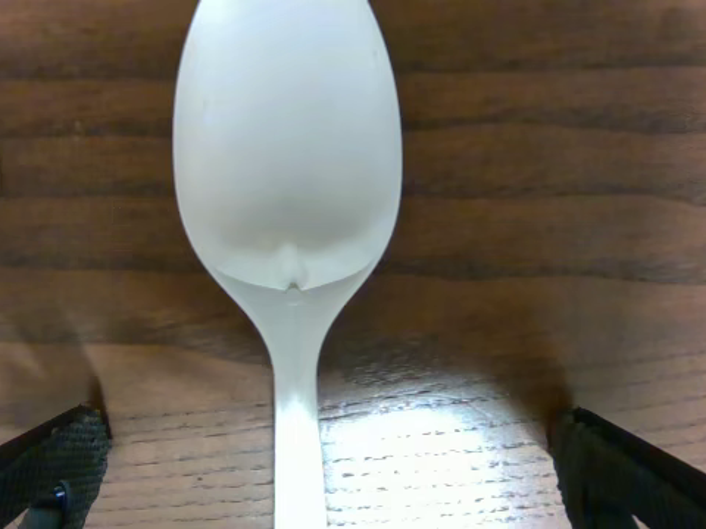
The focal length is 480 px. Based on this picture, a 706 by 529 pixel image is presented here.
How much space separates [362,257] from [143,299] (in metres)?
0.041

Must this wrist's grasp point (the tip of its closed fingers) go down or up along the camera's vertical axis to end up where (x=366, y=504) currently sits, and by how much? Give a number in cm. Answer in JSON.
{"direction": "down", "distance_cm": 1.7}

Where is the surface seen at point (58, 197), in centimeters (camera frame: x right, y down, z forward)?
(-5.2, -1.2, 8.1)

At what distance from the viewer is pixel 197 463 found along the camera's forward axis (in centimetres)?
9.6

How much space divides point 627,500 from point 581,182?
0.051 meters

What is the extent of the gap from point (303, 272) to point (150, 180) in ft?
0.102

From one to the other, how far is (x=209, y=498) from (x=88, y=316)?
46mm

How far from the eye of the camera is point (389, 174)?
0.079 m

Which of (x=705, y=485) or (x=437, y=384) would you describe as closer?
(x=705, y=485)

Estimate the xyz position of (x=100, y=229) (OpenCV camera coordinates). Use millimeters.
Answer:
(-45, -6, 82)

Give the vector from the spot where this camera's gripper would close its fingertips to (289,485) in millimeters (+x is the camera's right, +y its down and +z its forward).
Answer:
(-6, 12, 2)

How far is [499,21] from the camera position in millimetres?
77

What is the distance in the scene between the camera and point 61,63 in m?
0.075

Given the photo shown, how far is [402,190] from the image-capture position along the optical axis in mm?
84

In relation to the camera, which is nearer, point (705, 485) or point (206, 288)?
point (705, 485)

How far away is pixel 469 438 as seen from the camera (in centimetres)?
9.8

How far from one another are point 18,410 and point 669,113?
0.433 ft

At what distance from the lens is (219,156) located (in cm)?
7.6

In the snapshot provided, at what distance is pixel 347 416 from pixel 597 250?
0.184 feet

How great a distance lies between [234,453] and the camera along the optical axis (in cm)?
9.6

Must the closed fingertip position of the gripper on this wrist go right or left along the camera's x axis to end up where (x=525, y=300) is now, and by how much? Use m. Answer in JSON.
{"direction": "right", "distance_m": 0.039}

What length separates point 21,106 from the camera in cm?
7.6

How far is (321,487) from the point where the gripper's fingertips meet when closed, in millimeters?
12

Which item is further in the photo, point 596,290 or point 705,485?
point 596,290

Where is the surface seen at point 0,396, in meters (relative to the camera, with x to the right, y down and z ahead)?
(-0.070, 0.026, 0.090)
